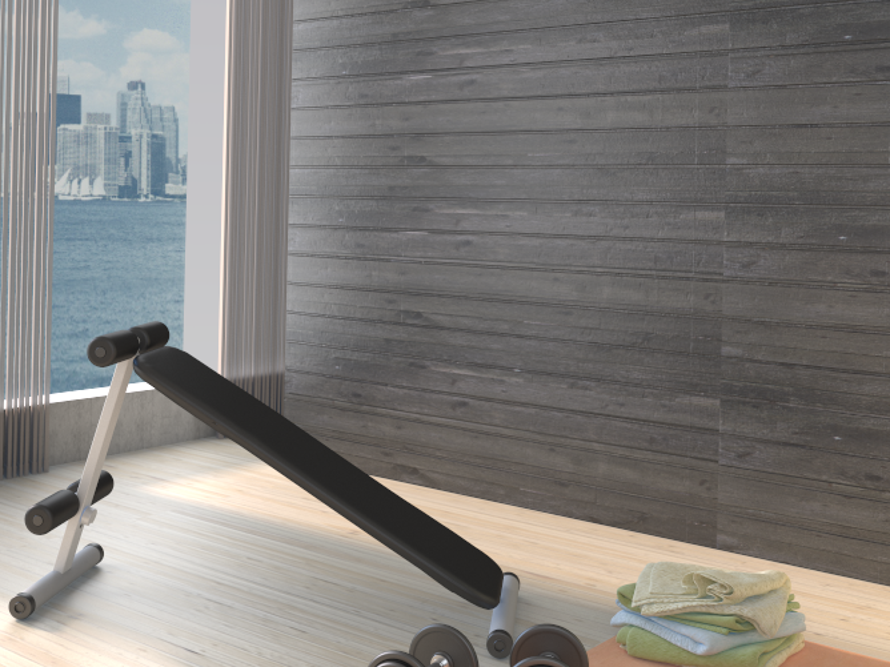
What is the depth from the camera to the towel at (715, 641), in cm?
301.3
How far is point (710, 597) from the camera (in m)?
2.95
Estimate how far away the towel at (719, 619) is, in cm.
303.8
